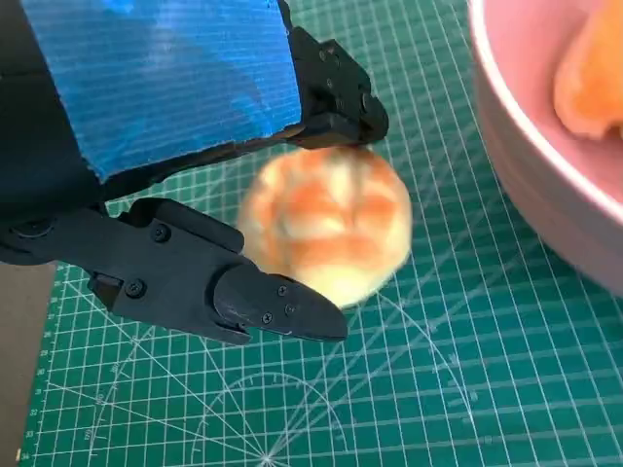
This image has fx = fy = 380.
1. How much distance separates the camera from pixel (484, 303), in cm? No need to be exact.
That's 17 centimetres.
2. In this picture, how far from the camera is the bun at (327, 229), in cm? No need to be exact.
Roughly 15 centimetres.
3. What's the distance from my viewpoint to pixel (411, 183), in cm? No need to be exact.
It's 21 centimetres away.
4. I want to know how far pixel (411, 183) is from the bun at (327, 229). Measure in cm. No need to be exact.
The distance is about 8 centimetres.
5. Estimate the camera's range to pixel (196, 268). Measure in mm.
Pixel (196, 268) sits about 89 millimetres away.
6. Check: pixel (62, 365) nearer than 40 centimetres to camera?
yes
